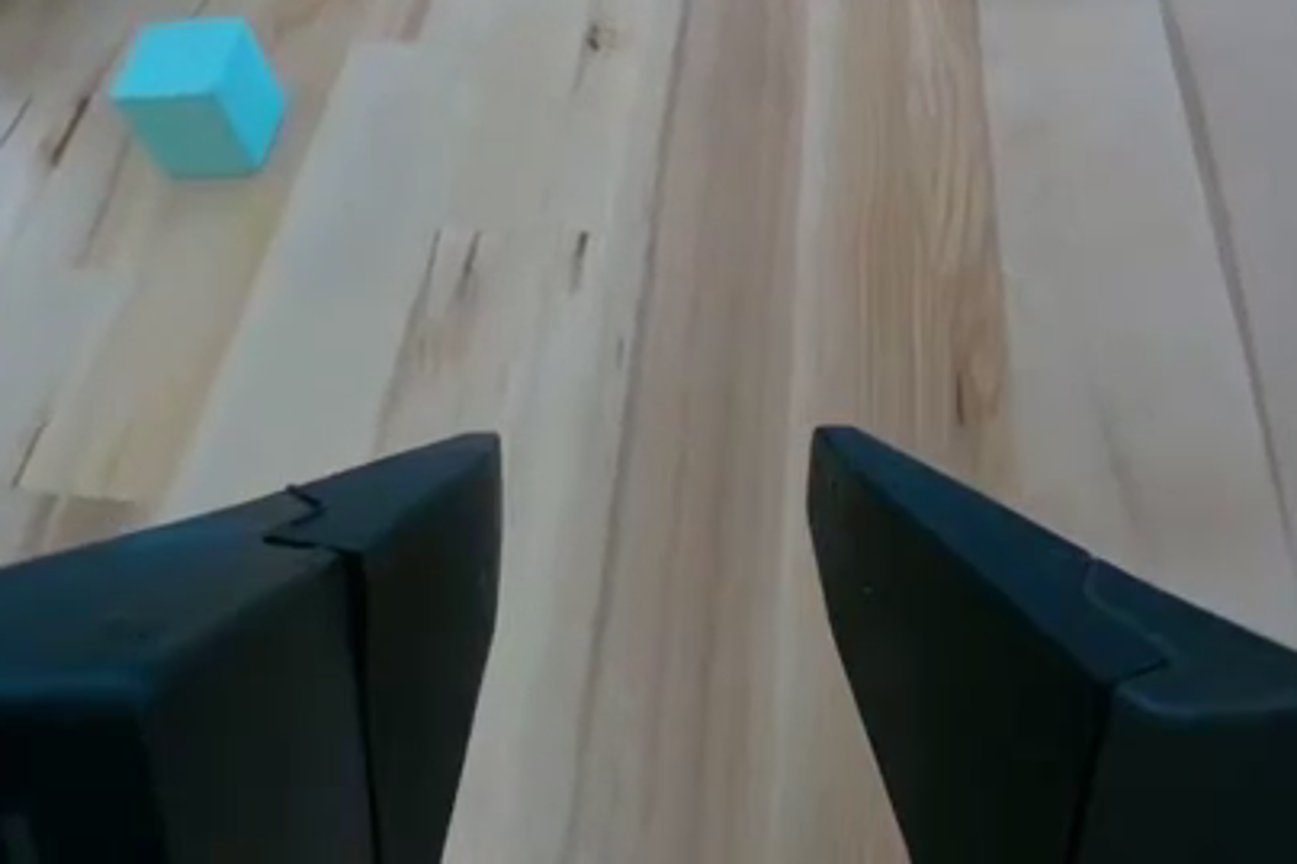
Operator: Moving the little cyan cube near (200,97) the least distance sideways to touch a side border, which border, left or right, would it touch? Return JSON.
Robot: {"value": "left"}
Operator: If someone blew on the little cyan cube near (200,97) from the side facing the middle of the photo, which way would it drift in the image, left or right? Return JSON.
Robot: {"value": "left"}
